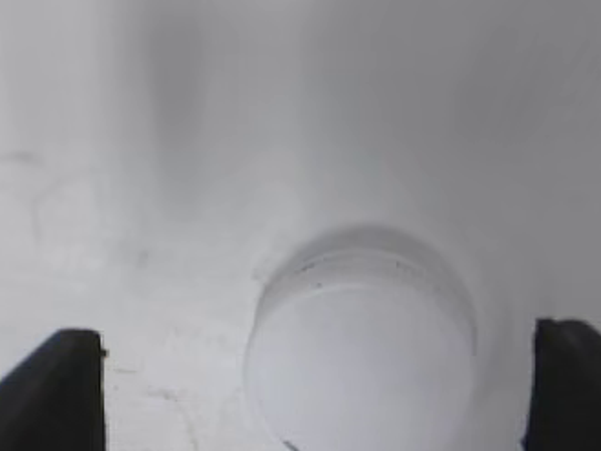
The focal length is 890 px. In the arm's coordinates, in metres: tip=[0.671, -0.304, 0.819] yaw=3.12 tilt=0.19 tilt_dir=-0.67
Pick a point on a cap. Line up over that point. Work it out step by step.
Cap: at (360, 346)
Going straight down, the gripper lands at: (345, 294)
Gap right in the image ≈ 0.002 m
Gap up in the image ≈ -0.009 m
Image right, in the arm's axes = (cos(yaw), sin(yaw)) = (cos(3.12), sin(3.12)) = (-1.000, 0.022)
Image up, in the arm's axes = (-sin(yaw), cos(yaw)) = (-0.022, -1.000)
Move = gap right × image right + gap up × image up = 0.002 × (-1.000, 0.022) + (-0.009) × (-0.022, -1.000) = (-0.002, 0.009) m
New position = tip + move = (0.671, -0.304) + (-0.002, 0.009) = (0.669, -0.295) m
Length of the move = √((-0.002)² + 0.009²) = 0.009 m
Lined up before moving (within 0.02 m)? 0.009 < 0.02, so yes
